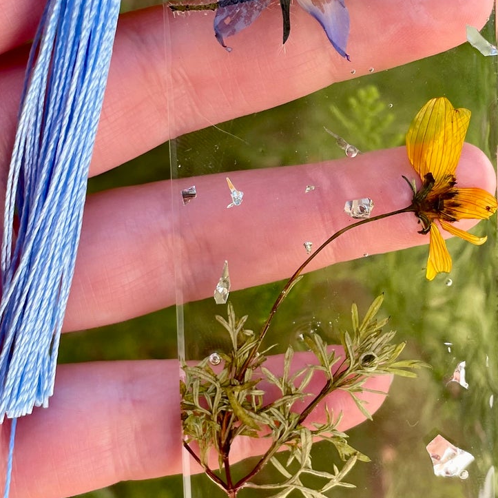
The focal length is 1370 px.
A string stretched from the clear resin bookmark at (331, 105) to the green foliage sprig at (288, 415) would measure 4cm.
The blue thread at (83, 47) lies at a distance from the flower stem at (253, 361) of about 4cm.
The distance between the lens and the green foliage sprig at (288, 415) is 16cm.
